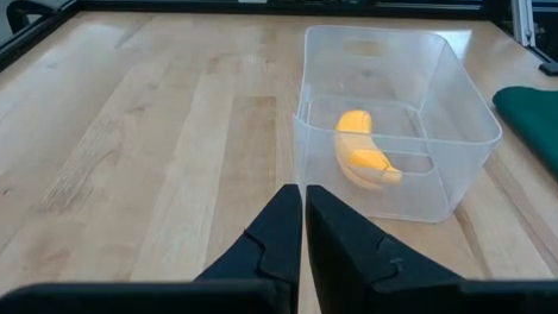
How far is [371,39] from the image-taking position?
40.0 cm

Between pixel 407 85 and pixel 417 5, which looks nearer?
pixel 407 85

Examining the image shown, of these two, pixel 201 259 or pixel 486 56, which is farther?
pixel 486 56

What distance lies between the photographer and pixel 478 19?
66.2 cm

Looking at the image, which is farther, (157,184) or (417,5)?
(417,5)

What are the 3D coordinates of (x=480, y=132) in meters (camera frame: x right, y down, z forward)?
(0.140, -0.017, 0.270)

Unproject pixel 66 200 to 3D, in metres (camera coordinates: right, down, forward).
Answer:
(-0.168, 0.034, 0.299)

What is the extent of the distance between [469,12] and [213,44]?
447 mm

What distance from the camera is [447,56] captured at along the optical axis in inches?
13.77

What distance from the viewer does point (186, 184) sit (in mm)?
319

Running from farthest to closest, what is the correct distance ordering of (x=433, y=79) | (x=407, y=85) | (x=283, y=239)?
(x=407, y=85) → (x=433, y=79) → (x=283, y=239)

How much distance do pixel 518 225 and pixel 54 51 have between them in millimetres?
571

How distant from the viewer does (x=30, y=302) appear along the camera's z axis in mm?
35

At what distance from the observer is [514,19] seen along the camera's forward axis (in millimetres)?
597

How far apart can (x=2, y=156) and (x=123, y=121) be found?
0.108m

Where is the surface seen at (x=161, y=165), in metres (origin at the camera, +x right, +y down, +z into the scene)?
(-0.104, 0.008, 0.336)

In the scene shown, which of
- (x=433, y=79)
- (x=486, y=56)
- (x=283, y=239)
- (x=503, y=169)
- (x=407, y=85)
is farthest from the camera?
(x=486, y=56)

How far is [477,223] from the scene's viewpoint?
29.7cm

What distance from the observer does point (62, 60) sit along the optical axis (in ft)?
1.621

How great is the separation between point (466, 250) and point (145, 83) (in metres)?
0.373

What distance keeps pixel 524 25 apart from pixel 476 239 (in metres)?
0.458

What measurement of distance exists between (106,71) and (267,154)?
260 millimetres

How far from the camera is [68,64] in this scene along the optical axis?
48.5 centimetres
